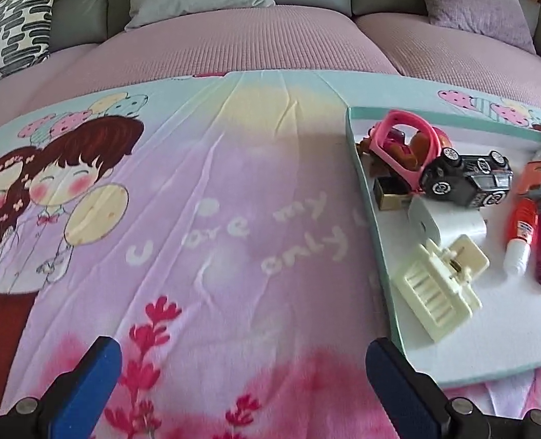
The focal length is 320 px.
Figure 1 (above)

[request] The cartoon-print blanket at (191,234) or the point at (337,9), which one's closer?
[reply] cartoon-print blanket at (191,234)
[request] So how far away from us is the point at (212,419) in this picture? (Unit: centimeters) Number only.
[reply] 13.6
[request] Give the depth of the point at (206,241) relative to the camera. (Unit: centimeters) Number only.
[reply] 21.5
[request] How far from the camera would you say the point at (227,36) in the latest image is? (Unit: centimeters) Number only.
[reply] 52.8
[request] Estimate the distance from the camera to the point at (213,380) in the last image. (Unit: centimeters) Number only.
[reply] 15.1
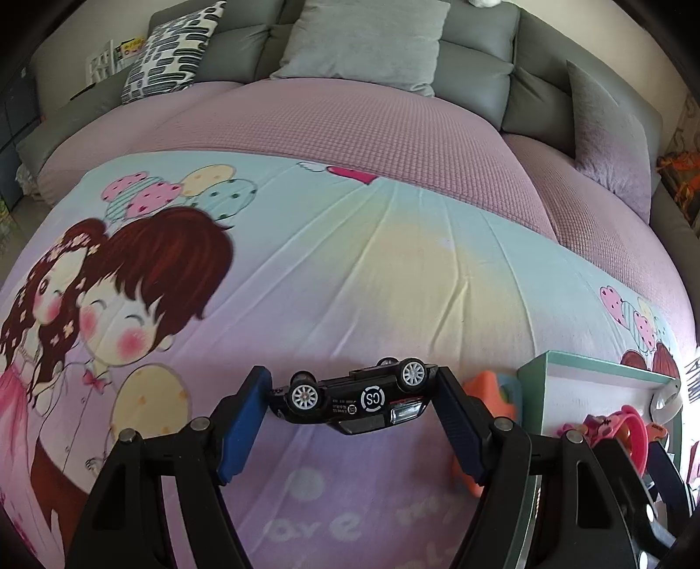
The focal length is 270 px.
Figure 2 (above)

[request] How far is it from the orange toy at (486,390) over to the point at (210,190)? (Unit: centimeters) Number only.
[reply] 26.6
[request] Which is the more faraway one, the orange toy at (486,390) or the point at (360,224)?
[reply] point at (360,224)
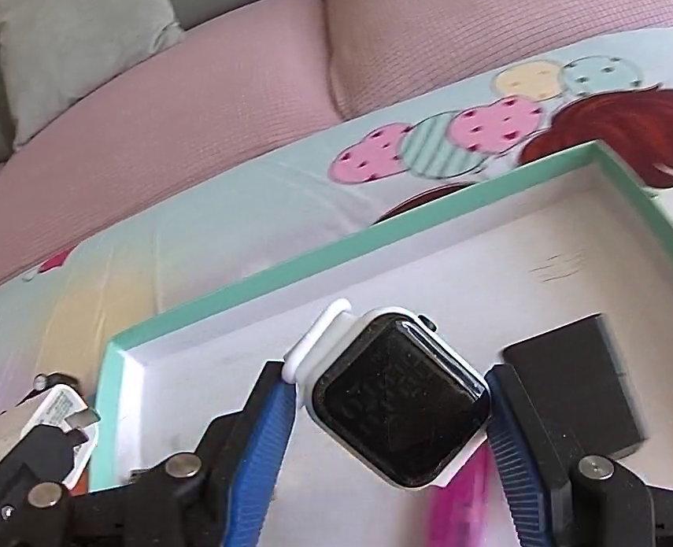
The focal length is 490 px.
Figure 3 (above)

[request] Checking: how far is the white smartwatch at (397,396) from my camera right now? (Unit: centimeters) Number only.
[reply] 10.6
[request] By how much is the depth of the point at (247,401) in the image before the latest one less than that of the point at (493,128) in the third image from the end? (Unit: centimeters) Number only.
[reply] 17.7
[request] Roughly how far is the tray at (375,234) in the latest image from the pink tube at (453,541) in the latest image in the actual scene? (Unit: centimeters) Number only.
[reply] 14.6
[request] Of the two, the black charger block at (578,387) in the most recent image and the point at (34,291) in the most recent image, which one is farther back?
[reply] point at (34,291) in the most recent image
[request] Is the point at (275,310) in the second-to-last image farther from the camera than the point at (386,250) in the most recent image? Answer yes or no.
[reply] No.
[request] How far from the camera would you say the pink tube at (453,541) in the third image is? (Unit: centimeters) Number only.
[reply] 15.4
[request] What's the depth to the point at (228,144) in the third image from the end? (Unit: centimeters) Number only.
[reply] 28.3
